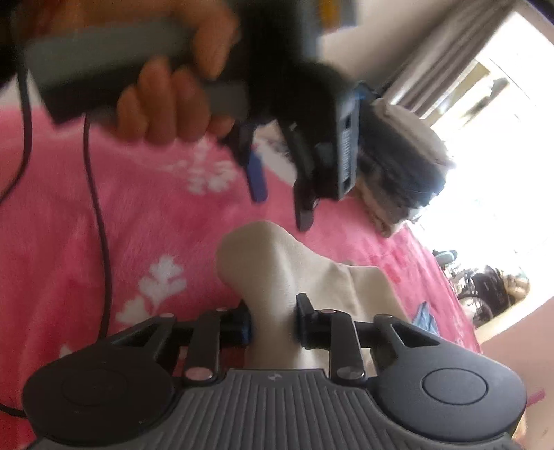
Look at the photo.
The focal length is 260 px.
Q1. How far into the scene is the spot at (340, 36), counting from the camera, in feet?
A1. Around 5.3 feet.

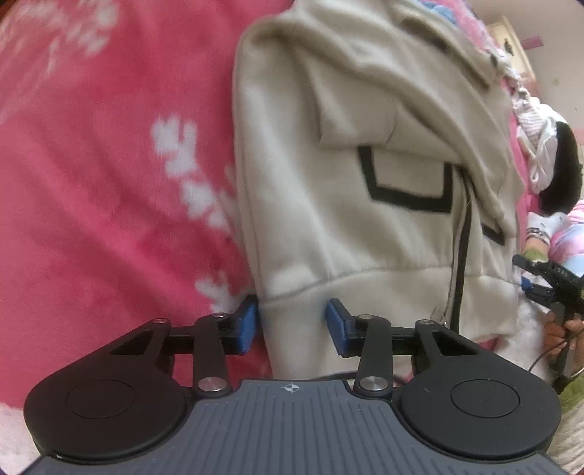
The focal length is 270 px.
Q2. How far into the scene is the spot at (97, 139), counting from the camera, in feet?
A2. Around 0.3 feet.

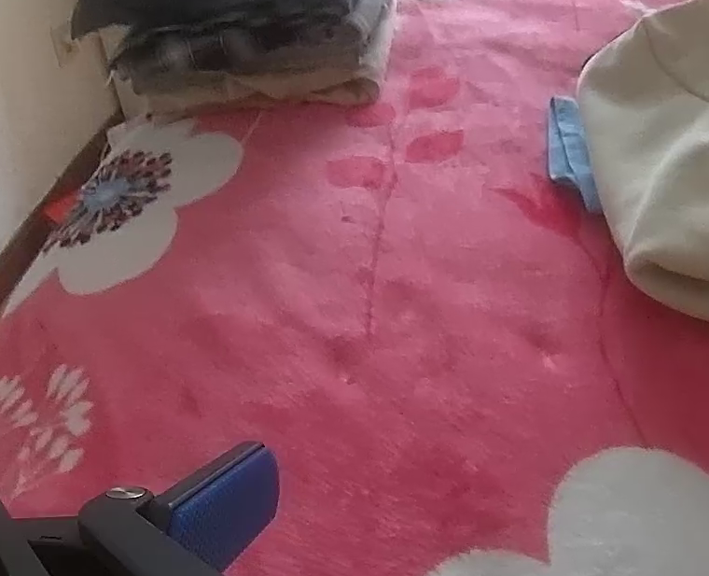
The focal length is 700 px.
Q3. How far into the scene is the spot at (118, 18), counting from the camera, in feet?
A3. Around 1.9 feet.

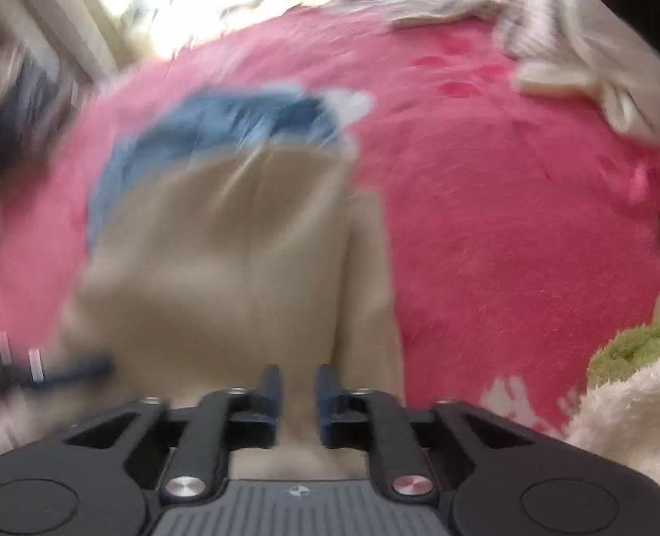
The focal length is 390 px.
Q4. How far into the scene is the spot at (72, 154), counting from the camera, in feet?
A4. Around 1.6 feet.

